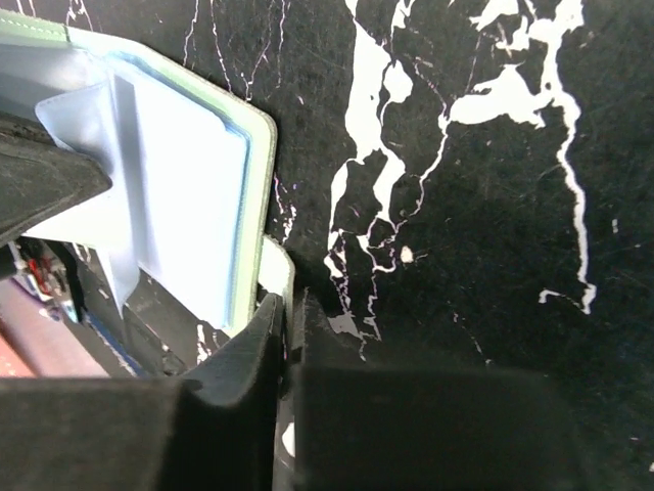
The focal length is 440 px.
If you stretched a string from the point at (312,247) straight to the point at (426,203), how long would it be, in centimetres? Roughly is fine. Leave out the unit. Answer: 5
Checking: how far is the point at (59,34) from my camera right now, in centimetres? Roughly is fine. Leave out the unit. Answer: 18
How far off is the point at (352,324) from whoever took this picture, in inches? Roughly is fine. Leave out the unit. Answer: 6
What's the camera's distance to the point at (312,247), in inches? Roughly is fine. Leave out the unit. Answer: 6
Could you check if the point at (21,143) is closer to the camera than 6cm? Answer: nope
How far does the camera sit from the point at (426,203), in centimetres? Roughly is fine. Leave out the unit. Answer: 11
